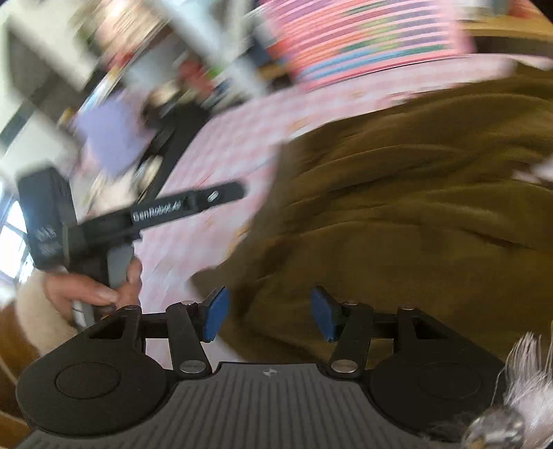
which farther the point at x=139, y=179 or the point at x=175, y=42: the point at x=175, y=42
estimated 3D distance, the point at x=66, y=127 to the point at x=84, y=173: 48.7 cm
depth reading for the point at x=66, y=127: 162.7 cm
closer to viewer the point at x=84, y=173 vs the point at x=212, y=77: the point at x=212, y=77
